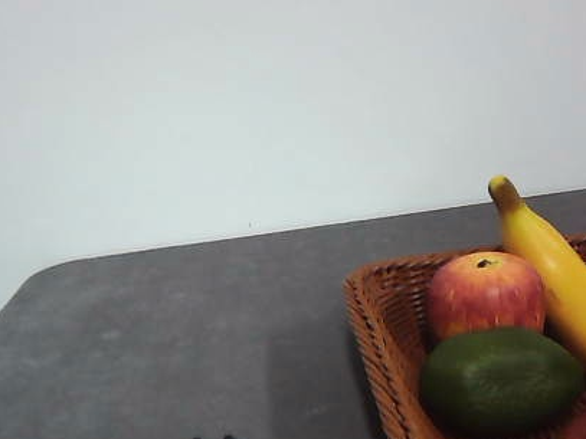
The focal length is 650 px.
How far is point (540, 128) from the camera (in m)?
0.697
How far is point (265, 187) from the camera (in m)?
0.723
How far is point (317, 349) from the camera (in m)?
0.493
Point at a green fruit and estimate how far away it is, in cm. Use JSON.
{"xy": [498, 382], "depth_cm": 33.3}
